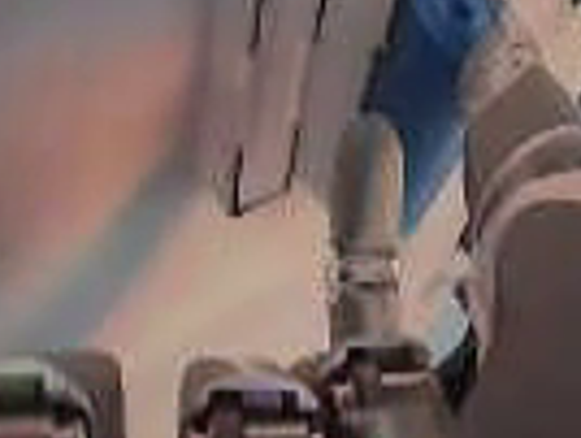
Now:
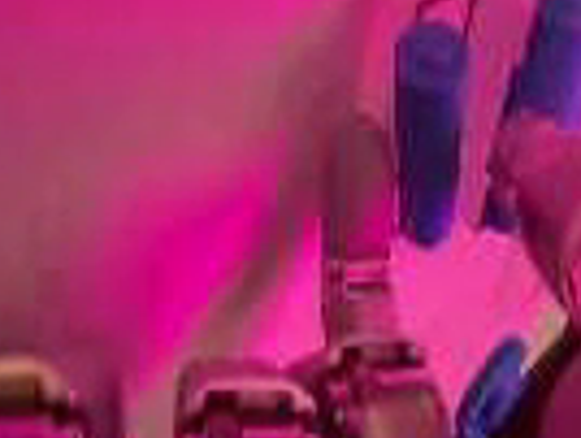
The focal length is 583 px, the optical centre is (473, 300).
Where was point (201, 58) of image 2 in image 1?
out of view
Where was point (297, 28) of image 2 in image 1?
out of view
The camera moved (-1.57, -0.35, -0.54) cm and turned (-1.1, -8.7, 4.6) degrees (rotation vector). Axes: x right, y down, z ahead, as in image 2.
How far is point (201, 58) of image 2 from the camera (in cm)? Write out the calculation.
In image 1: out of view, so can't triangulate
Depth ≈ 9.1 cm
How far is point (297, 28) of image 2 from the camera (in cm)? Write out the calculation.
In image 1: out of view, so can't triangulate
Depth ≈ 10.4 cm
